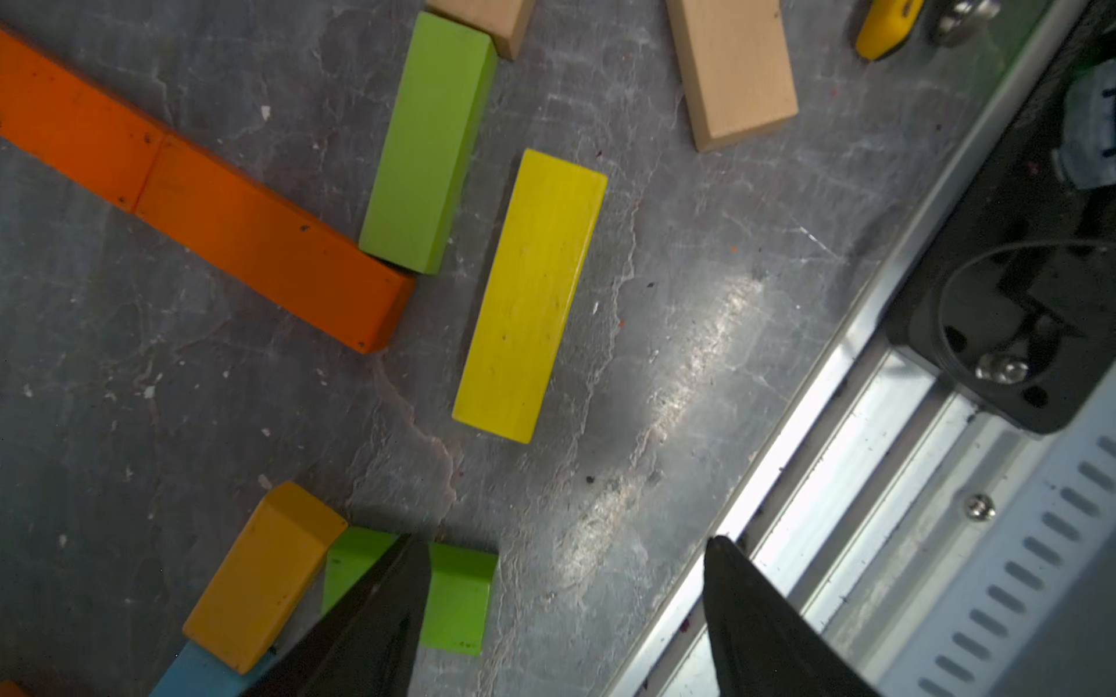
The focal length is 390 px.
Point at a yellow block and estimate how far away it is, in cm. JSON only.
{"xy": [531, 295], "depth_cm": 12.9}
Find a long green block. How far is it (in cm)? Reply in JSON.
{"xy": [428, 142], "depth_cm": 12.7}
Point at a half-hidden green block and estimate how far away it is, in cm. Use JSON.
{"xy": [459, 598], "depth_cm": 13.8}
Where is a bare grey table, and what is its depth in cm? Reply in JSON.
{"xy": [664, 302], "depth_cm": 14.2}
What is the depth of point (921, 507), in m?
0.148
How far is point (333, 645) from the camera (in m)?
0.062
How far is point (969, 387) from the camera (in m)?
0.136
